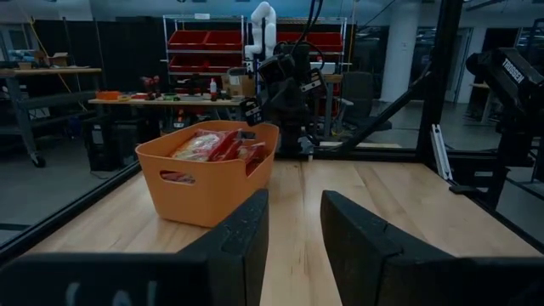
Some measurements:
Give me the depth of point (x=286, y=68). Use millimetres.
553 mm
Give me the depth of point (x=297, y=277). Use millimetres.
335 mm
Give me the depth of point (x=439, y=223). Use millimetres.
457 mm
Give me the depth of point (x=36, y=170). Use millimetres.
2778 mm
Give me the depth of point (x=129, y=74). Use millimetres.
3599 mm
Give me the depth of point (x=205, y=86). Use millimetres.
3186 mm
